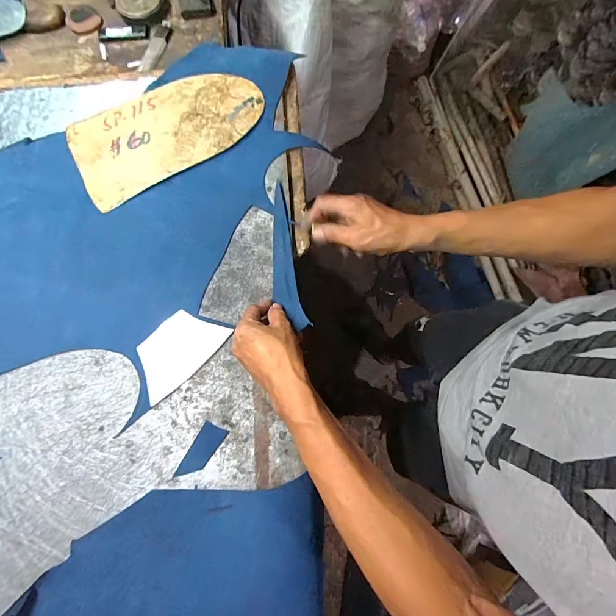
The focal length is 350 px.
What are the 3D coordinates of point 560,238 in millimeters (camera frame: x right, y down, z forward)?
(264, -73, 371)

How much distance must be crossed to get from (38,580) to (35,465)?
122mm

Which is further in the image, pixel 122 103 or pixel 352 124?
pixel 352 124

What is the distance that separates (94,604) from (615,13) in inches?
69.34

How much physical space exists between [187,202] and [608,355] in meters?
0.495

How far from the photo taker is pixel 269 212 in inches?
19.51

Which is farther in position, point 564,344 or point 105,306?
point 105,306

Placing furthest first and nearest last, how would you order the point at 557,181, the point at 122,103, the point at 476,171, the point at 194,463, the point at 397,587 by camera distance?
the point at 476,171, the point at 557,181, the point at 122,103, the point at 194,463, the point at 397,587

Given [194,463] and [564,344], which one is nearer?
[564,344]

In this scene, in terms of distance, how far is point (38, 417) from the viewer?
0.437 m

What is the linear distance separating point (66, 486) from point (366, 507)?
364mm

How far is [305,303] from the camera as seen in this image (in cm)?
140.5

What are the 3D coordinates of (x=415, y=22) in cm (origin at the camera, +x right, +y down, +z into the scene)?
(42.1, -111.9, 138.6)

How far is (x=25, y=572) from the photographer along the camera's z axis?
0.396 meters

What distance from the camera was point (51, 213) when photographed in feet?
1.634

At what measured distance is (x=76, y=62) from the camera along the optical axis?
0.588 meters

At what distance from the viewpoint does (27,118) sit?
1.744ft

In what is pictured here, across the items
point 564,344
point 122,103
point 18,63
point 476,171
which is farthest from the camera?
point 476,171

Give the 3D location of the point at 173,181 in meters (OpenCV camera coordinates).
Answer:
(-0.191, -0.180, 0.504)

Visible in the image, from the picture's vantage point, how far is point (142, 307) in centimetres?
46.5

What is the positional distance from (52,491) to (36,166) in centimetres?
44.1

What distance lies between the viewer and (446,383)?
0.548 meters

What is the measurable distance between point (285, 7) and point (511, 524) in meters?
1.060
